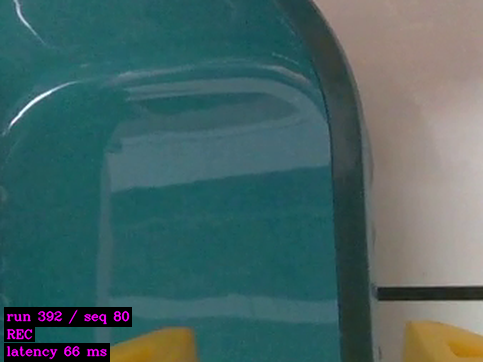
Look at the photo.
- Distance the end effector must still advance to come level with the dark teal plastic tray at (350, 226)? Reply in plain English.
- Close to 0.012 metres.
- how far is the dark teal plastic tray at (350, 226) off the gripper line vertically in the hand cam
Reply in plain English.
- Jog 0.017 metres up.
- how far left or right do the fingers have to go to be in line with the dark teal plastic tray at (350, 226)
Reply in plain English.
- Looks like 0.009 metres to the right.
